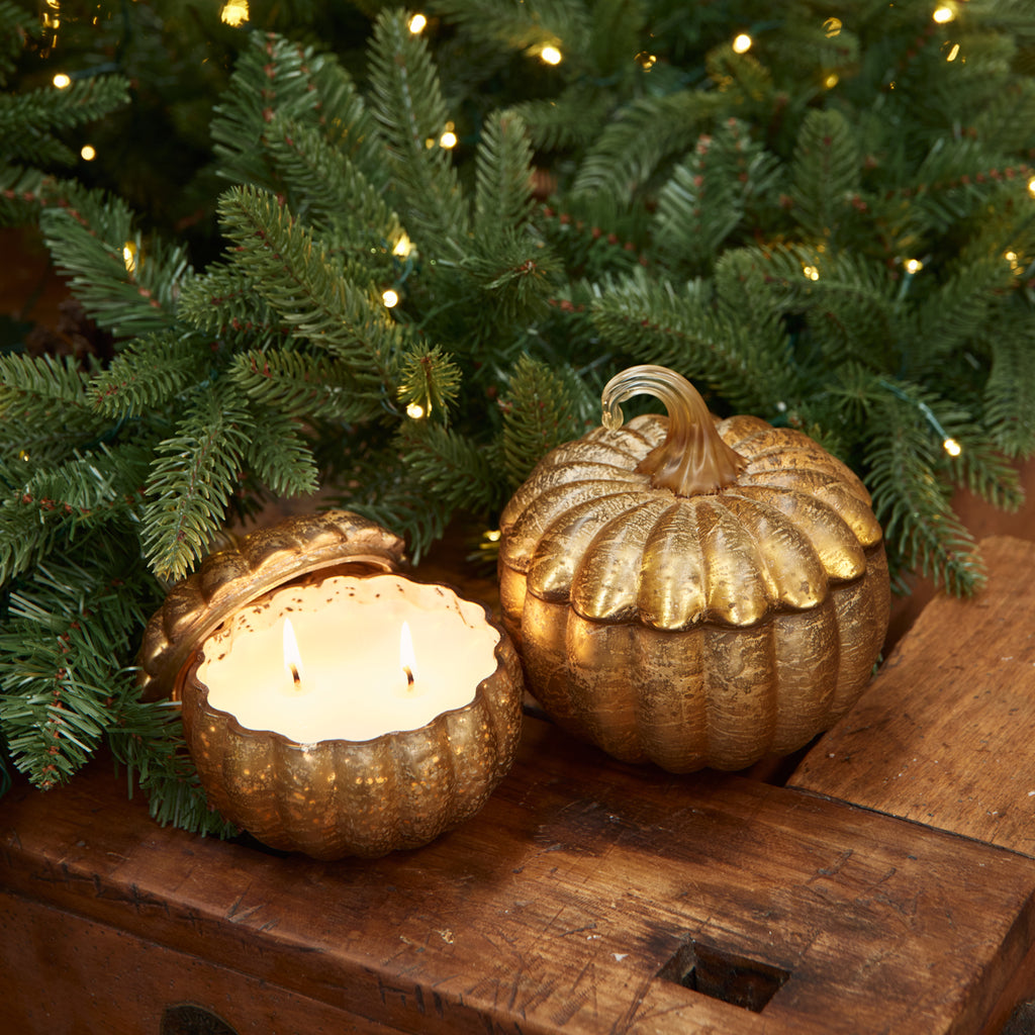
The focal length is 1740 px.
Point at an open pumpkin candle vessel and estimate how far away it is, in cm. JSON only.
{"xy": [337, 691], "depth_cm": 72.6}
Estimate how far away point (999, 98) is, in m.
0.98
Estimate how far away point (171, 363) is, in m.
0.77
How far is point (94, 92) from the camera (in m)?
0.88
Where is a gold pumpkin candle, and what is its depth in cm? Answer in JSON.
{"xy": [691, 584], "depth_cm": 67.8}
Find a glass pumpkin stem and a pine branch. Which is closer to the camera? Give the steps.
Glass pumpkin stem: pixel (684, 437), depth ≈ 72.0 cm
Pine branch: pixel (411, 131), depth ≈ 87.8 cm
Comparison: 72.0 < 87.8
Closer to the camera: glass pumpkin stem
